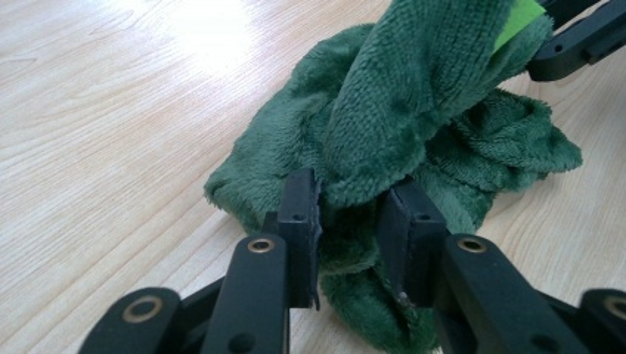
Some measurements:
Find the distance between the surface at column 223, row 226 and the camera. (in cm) 16 cm
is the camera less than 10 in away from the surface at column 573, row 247 yes
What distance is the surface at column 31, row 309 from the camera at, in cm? 13 cm
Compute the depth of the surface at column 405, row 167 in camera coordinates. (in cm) 9 cm
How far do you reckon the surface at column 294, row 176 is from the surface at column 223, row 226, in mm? 76 mm
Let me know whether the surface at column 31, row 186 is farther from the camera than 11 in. no
